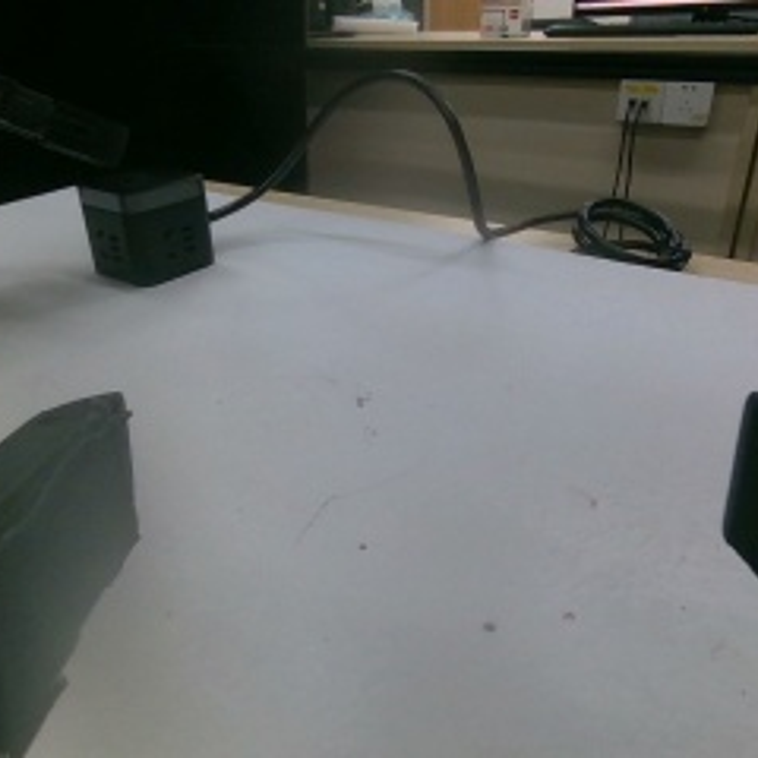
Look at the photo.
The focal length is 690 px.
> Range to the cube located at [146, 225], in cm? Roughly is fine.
40 cm
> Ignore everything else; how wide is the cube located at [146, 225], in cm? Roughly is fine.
7 cm
